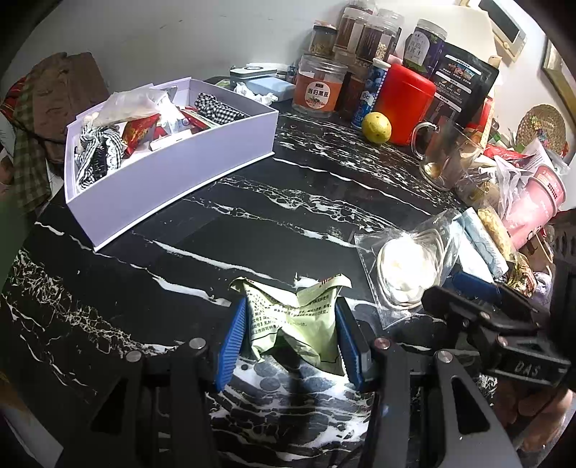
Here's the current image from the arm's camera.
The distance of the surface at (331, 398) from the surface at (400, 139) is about 42 cm.
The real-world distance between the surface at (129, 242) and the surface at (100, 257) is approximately 3 cm.
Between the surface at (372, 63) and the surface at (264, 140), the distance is 27 cm.
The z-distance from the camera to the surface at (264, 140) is 22 cm.
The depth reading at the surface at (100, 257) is 14 cm.
